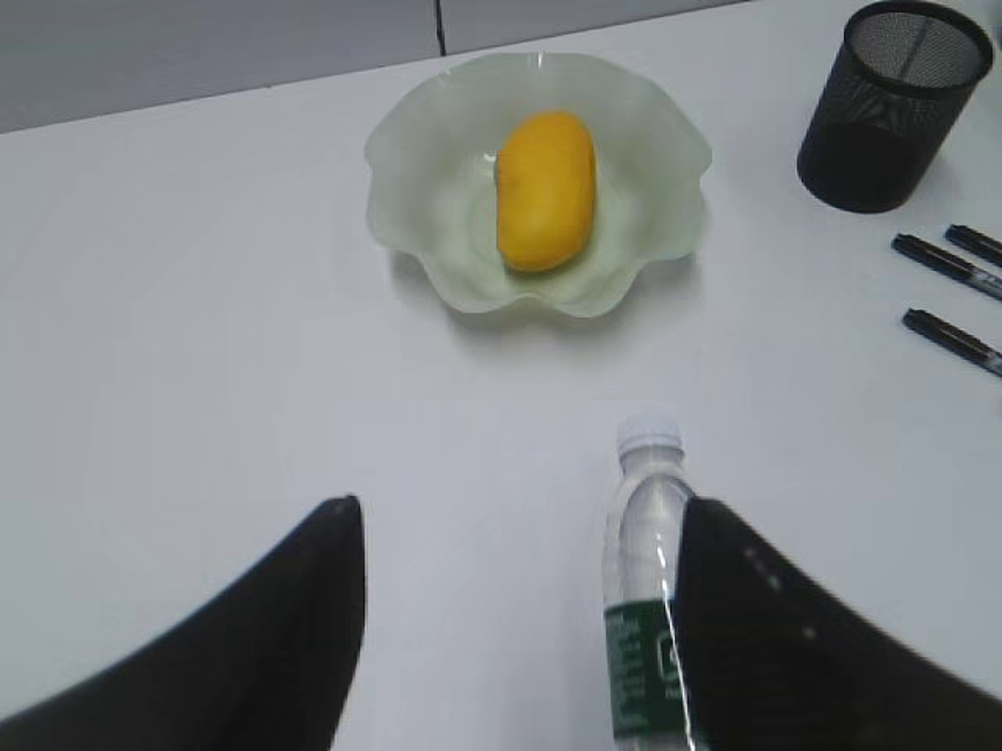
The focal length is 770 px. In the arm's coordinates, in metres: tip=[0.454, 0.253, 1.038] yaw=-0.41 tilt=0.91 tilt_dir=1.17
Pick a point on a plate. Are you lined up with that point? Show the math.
Plate: pixel (406, 174)
Spot straight below the gripper: (513, 726)
Offset right in the picture ≈ -0.068 m
Offset up in the picture ≈ 0.314 m
Picture right, in the arm's axes = (cos(yaw), sin(yaw)) = (cos(-0.41), sin(-0.41)) = (0.917, -0.399)
Picture up, in the arm's axes = (-sin(yaw), cos(yaw)) = (0.399, 0.917)
Move = offset right · picture right + offset up · picture up = -0.068 · (0.917, -0.399) + 0.314 · (0.399, 0.917) = (0.063, 0.315) m
Target = tip + move = (0.454, 0.253) + (0.063, 0.315) = (0.517, 0.568) m
Length of the move = √(0.063² + 0.315²) = 0.321 m
Lined up (within 0.02 m)? 0.321 ≥ 0.02, so no
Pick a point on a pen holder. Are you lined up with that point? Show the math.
Pen holder: pixel (893, 111)
Spot straight below the gripper: (513, 726)
Offset right in the picture ≈ 0.214 m
Offset up in the picture ≈ 0.306 m
Picture right, in the arm's axes = (cos(yaw), sin(yaw)) = (cos(-0.41), sin(-0.41)) = (0.917, -0.399)
Picture up, in the arm's axes = (-sin(yaw), cos(yaw)) = (0.399, 0.917)
Move = offset right · picture right + offset up · picture up = 0.214 · (0.917, -0.399) + 0.306 · (0.399, 0.917) = (0.318, 0.195) m
Target = tip + move = (0.454, 0.253) + (0.318, 0.195) = (0.772, 0.448) m
Length of the move = √(0.318² + 0.195²) = 0.373 m
Lined up (within 0.02 m)? 0.373 ≥ 0.02, so no
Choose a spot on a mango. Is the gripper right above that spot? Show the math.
Mango: pixel (545, 186)
Spot straight below the gripper: (513, 726)
Offset right in the picture ≈ 0.020 m
Offset up in the picture ≈ 0.283 m
Picture right, in the arm's axes = (cos(yaw), sin(yaw)) = (cos(-0.41), sin(-0.41)) = (0.917, -0.399)
Picture up, in the arm's axes = (-sin(yaw), cos(yaw)) = (0.399, 0.917)
Move = offset right · picture right + offset up · picture up = 0.020 · (0.917, -0.399) + 0.283 · (0.399, 0.917) = (0.131, 0.252) m
Target = tip + move = (0.454, 0.253) + (0.131, 0.252) = (0.585, 0.505) m
Length of the move = √(0.131² + 0.252²) = 0.284 m
Lined up (within 0.02 m)? 0.284 ≥ 0.02, so no
